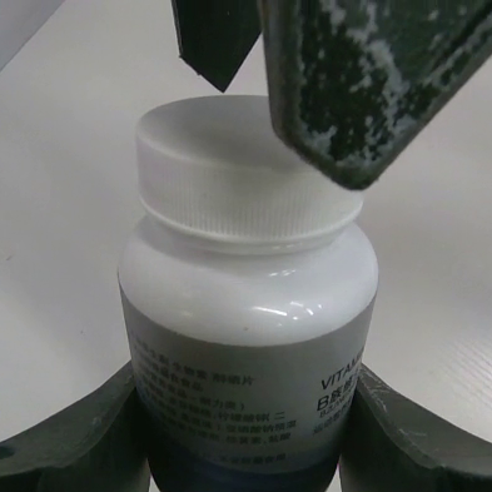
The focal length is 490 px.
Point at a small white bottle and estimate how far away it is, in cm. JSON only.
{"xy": [247, 269], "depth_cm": 7.9}
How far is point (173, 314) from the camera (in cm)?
8.2
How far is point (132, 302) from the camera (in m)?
0.088
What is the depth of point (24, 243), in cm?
47.4
